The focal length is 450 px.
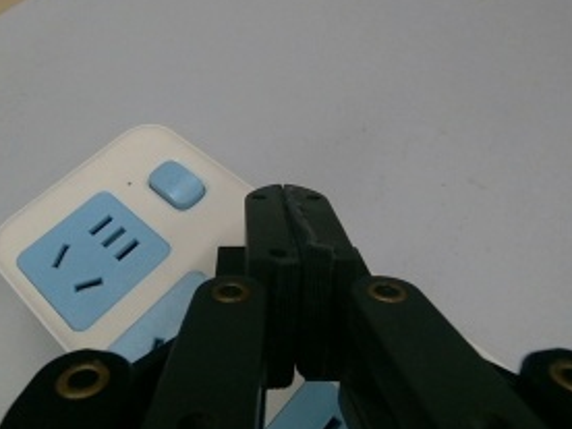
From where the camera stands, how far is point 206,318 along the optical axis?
68 millimetres

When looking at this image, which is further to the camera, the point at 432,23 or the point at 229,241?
the point at 432,23

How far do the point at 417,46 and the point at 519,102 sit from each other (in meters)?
0.05

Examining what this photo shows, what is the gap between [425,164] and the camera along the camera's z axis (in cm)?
17.8

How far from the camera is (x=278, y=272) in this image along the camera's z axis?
8.3 centimetres

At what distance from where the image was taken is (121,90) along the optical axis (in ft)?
0.66

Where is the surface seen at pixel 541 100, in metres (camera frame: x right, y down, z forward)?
(0.107, -0.048, 0.198)

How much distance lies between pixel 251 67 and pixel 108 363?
0.17 meters

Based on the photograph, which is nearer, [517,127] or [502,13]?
[517,127]

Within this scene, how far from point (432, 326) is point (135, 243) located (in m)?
0.09

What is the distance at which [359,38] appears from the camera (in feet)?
0.72

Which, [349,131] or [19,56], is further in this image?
[19,56]

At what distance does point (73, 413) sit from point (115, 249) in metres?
0.08

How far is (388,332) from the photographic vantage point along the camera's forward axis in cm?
6.7

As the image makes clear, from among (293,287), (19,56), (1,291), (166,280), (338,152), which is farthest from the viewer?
(19,56)

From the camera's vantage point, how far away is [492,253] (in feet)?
0.52

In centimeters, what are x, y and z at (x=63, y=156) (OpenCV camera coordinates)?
(-9.3, -2.4, 18.1)

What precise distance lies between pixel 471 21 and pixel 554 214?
112 millimetres

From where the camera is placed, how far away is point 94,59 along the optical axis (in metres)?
0.21

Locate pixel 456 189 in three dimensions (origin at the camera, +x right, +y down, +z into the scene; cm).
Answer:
(6.3, -0.9, 17.2)

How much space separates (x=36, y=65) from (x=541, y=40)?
242mm

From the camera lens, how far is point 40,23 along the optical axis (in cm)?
22.8

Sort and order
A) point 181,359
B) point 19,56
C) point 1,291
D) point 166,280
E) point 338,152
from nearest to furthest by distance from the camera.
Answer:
point 181,359 < point 166,280 < point 1,291 < point 338,152 < point 19,56
